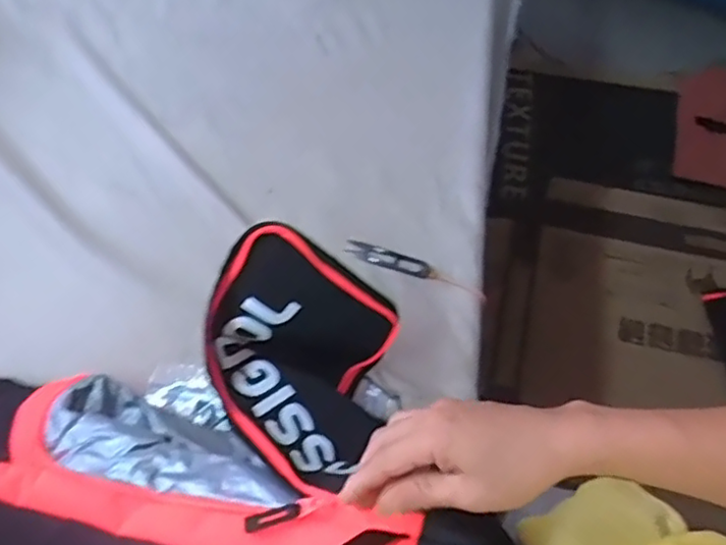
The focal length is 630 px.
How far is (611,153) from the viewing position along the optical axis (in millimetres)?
1458

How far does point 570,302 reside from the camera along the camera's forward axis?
4.164 feet

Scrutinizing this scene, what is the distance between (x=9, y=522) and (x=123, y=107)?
1.560 ft

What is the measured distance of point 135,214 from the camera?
2.371ft

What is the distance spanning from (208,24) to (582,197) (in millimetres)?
891

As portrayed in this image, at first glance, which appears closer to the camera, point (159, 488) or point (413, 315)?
point (159, 488)

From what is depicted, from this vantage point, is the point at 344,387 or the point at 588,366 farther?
the point at 588,366

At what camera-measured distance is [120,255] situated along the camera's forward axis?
70.2cm

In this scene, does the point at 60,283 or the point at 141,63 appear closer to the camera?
the point at 60,283

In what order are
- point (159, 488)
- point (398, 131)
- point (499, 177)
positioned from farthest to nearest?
point (499, 177) > point (398, 131) > point (159, 488)

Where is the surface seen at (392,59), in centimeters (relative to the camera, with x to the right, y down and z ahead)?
(3.7, -26.6, 78.6)

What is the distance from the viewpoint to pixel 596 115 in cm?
147.5

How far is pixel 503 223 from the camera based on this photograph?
128.7cm

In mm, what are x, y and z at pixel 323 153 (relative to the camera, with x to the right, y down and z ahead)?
(-47, -142, 751)

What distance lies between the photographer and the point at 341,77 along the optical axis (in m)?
0.779

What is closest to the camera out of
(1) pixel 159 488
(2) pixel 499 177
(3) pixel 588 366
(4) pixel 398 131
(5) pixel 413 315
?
(1) pixel 159 488

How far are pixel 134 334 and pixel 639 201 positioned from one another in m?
1.114

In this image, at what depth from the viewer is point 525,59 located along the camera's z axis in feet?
4.842

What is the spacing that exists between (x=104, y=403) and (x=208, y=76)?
16.51 inches

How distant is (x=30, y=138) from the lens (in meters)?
0.758

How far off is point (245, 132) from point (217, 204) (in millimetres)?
104

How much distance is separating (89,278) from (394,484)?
435 millimetres

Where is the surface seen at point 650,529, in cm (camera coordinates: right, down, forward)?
(22.1, 19.7, 48.4)
